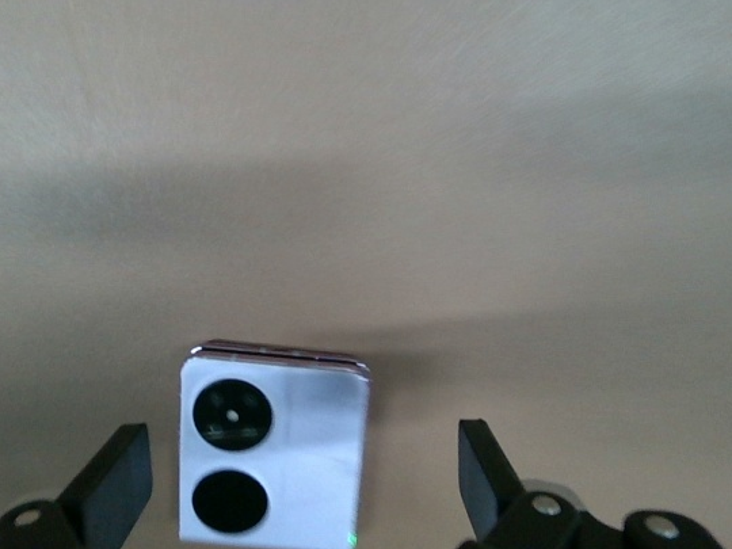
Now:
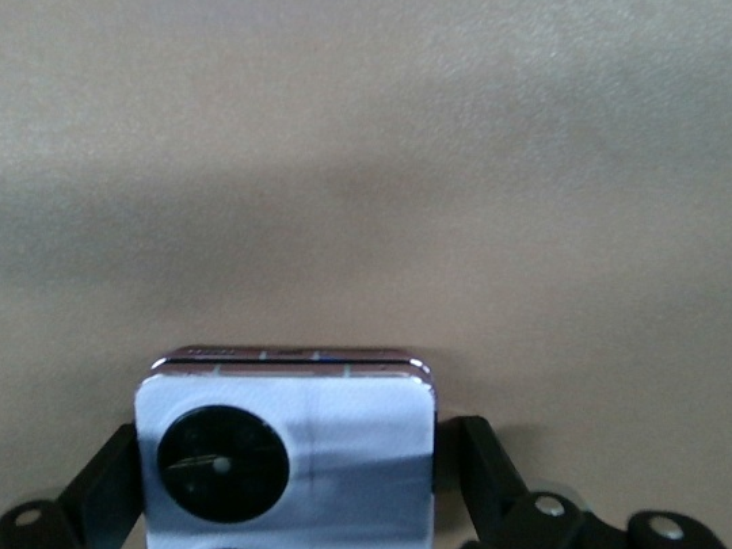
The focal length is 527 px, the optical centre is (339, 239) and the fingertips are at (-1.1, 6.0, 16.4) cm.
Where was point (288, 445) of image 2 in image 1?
[274, 408]
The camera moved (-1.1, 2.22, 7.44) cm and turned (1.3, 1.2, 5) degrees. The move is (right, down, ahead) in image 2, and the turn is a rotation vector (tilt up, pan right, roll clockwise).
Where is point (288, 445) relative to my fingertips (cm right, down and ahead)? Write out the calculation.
Same point in image 1: (274, 408)
Lens distortion: small
Corrected for the turn = (274, 408) rotated by (-1.3, -1.2, -5) degrees = (278, 427)
Parallax in y = 427 - 445 = -18 px
Pixels from centre = 427 - 239 = 188 px
Depth = (focal length * move down - pixels from centre * move ahead) / parallax = (527 * 2.22 - 188 * 7.44) / (-18) = (1169.94 - 1398.72) / (-18) = -228.78 / (-18) = 12.7 cm
Right of the camera = (x - centre x) * depth / focal length = (288 - 339) * 12.7 / 527 = -1.2 cm
Down from the camera = (y - centre y) * depth / focal length = (445 - 239) * 12.7 / 527 = 5.0 cm
From the fingertips = (right, down, depth) - fingertips = (-1.2, 5.0, 12.7) - (-1.1, 6.0, 16.4) = (-0.1, -1.0, -3.7) cm
Would closing now pinch that exact spot? maybe
